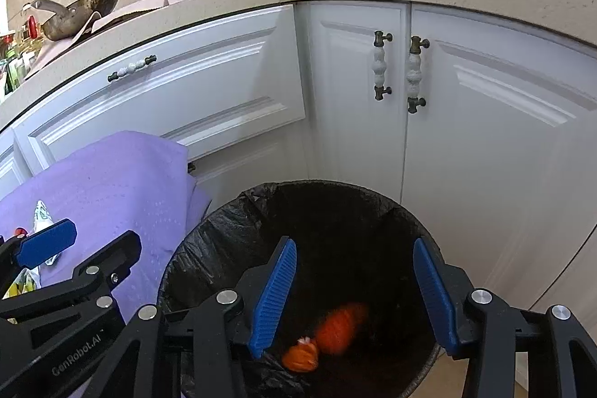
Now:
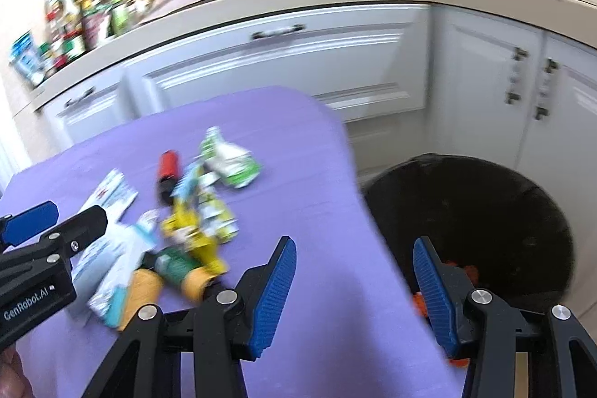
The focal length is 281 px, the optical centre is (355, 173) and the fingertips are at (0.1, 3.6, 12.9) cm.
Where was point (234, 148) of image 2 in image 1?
[48, 223]
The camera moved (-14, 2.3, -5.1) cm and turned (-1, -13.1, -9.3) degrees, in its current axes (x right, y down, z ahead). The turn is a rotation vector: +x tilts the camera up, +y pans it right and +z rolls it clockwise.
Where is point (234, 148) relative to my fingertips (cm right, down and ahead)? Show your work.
Same point in image 1: (48, 223)
Lens distortion: too large to triangulate
Depth ~ 24.1 cm
Right of the camera ~ -11.1 cm
Down from the camera ~ -2.3 cm
Offset = (right, down, depth) - fingertips = (-11.1, -2.3, 24.1) - (0.1, 3.6, 12.9) = (-11.2, -5.9, 11.2) cm
Is that point where the fingertips would close? no
